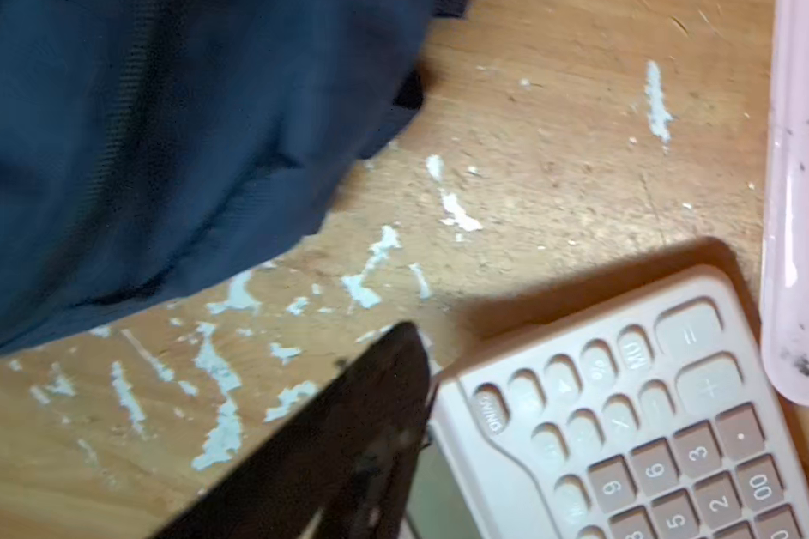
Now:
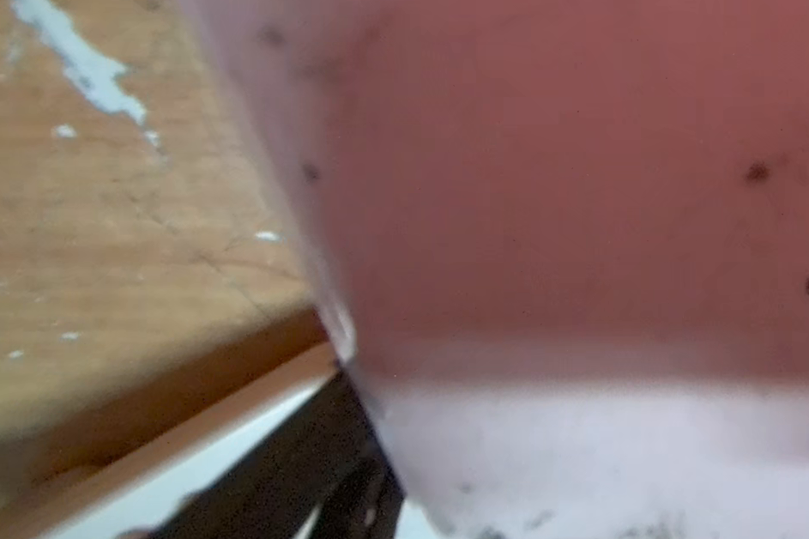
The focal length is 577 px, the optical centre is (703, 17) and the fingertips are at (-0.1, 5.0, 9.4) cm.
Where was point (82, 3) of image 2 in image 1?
[670, 90]
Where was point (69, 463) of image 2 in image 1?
[523, 321]
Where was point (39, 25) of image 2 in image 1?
[650, 95]
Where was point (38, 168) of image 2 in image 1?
[612, 154]
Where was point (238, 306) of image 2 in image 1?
[657, 242]
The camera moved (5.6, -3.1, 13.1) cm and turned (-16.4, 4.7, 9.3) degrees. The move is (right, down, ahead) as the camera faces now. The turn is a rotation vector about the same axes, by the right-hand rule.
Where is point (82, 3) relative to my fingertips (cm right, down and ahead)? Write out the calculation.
In image 1: (670, 90)
Lens distortion: small
Corrected for the turn = (670, 90) rotated by (16.4, -4.7, -9.3) degrees = (621, -67)
Disparity in x = 621 - 82 = 539 px
Pixels from centre = 621 - 703 = -82 px
Depth = (focal length * move right - pixels from centre * move ahead) / disparity = (577 * 5.6 - (-82) * 13.1) / 539 = (3231.2 - (-1074.2)) / 539 = 4305.4 / 539 = 8.0 cm
Right of the camera = (x - centre x) * depth / focal length = (82 - 703) * 8.0 / 577 = -8.6 cm
Down from the camera = (y - centre y) * depth / focal length = (3 - 17) * 8.0 / 577 = -0.2 cm
Offset = (right, down, depth) - fingertips = (-8.6, -0.2, 8.0) - (-0.1, 5.0, 9.4) = (-8.5, -5.2, -1.4) cm
Between the fingers? no
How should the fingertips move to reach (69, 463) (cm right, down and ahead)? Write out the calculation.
In image 1: (523, 321)
Lens distortion: small
Corrected for the turn = (523, 321) rotated by (16.4, -4.7, -9.3) degrees = (527, 164)
Disparity in x = 527 - 69 = 458 px
Pixels from centre = 527 - 703 = -176 px
Depth = (focal length * move right - pixels from centre * move ahead) / disparity = (577 * 5.6 - (-176) * 13.1) / 458 = (3231.2 - (-2305.6)) / 458 = 5536.8 / 458 = 12.1 cm
Right of the camera ~ -13.3 cm
Down from the camera ~ 8.8 cm
Offset = (right, down, depth) - fingertips = (-13.3, 8.8, 12.1) - (-0.1, 5.0, 9.4) = (-13.2, 3.8, 2.7) cm
Between the fingers? no
